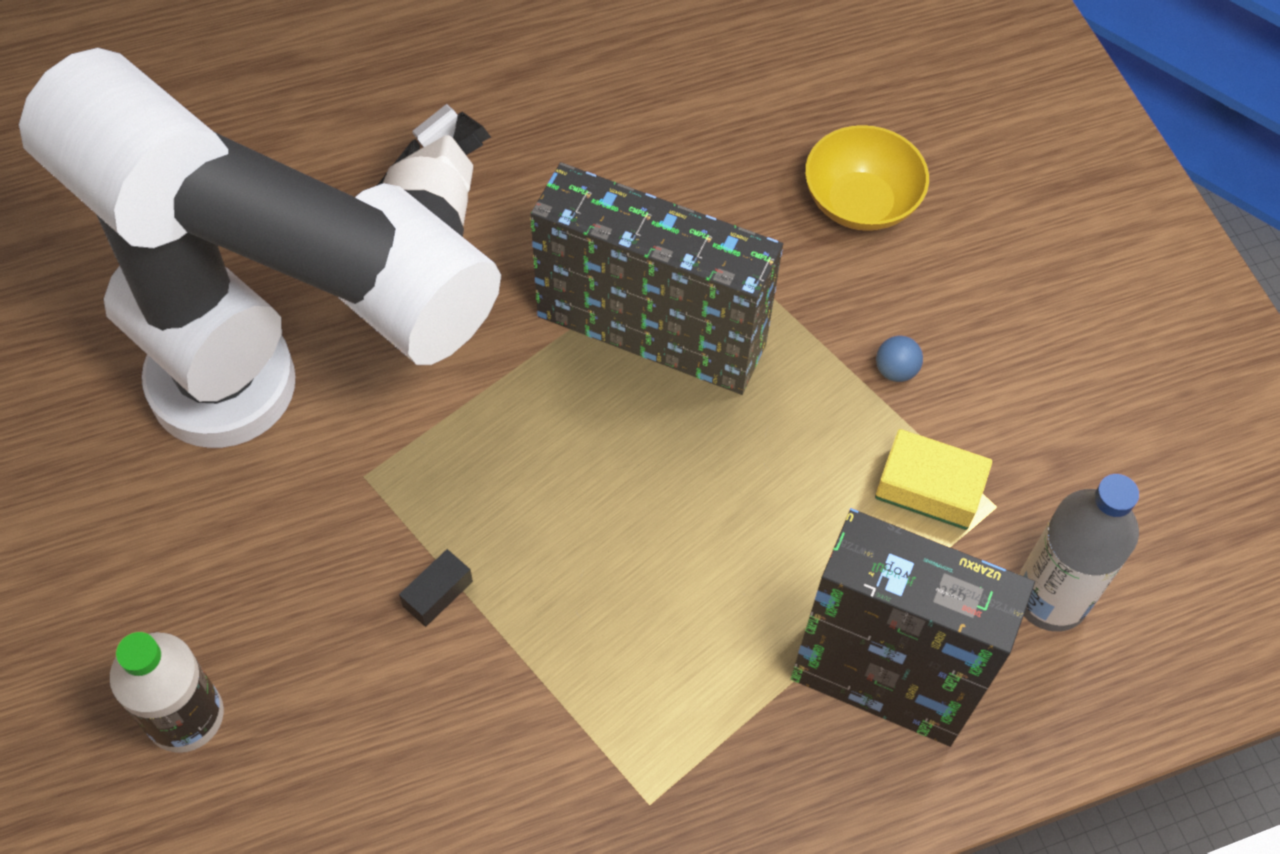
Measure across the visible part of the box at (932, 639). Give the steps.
Actual size ≈ 14.1 cm
Edges: (816, 594), (1001, 667)
Apparent size = √((1001 - 816)² + (667 - 594)²) = 199 px
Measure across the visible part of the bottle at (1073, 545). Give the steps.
Actual size ≈ 6.5 cm
Edges: (1046, 526), (1115, 575)
Apparent size = √((1115 - 1046)² + (575 - 526)²) = 85 px
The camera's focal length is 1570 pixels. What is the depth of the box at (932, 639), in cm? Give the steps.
Depth = focal length · actual size / apparent size = 1570 · 14.1 / 199 = 111.2 cm
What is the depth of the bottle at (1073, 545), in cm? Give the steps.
Depth = focal length · actual size / apparent size = 1570 · 6.5 / 85 = 120.1 cm
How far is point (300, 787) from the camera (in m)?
1.266
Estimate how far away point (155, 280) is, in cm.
122.4
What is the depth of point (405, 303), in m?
1.196
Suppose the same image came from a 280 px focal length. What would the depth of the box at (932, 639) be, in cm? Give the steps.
Depth = focal length · actual size / apparent size = 280 · 14.1 / 199 = 19.8 cm
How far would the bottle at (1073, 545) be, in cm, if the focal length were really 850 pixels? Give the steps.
Depth = focal length · actual size / apparent size = 850 · 6.5 / 85 = 65.0 cm
